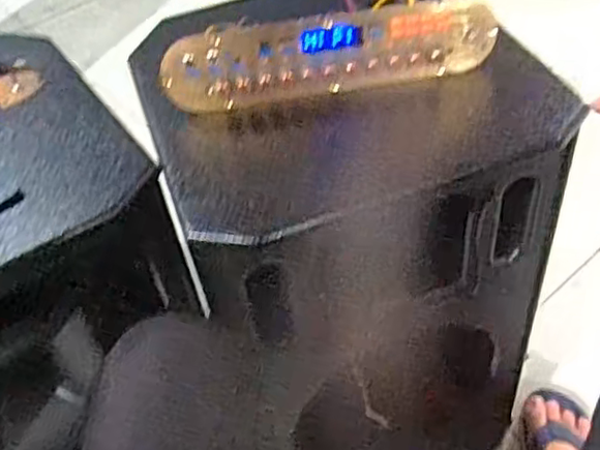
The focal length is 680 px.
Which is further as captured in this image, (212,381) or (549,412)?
(549,412)

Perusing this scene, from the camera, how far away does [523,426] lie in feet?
3.176

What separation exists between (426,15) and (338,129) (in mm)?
126

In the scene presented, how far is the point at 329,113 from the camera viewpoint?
60.9 cm

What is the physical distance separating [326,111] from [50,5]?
5.318 ft

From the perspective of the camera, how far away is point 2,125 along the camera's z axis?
63.4 cm

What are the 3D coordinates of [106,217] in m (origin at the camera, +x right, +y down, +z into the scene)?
(-0.156, -0.006, 0.552)

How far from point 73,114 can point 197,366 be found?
268 millimetres

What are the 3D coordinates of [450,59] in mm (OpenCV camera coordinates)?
(134, -147, 598)

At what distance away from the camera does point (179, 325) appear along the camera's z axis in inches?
20.81

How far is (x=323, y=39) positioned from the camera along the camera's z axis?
0.588m

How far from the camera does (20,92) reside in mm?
675

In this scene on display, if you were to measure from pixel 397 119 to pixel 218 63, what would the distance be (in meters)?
0.167

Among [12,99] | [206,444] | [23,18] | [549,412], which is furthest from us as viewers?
[23,18]

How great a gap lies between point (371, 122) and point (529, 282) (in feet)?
0.917

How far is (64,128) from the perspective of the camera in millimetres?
617

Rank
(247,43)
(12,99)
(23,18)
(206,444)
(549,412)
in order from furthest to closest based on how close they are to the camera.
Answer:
1. (23,18)
2. (549,412)
3. (12,99)
4. (247,43)
5. (206,444)

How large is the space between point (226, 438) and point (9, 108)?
0.376 meters

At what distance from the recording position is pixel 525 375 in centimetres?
106.2

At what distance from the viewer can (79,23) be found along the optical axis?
76.04 inches

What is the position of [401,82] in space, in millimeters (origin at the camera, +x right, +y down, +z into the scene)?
(91, -128, 605)

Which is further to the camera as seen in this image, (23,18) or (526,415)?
(23,18)

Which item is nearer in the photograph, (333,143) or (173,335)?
(173,335)
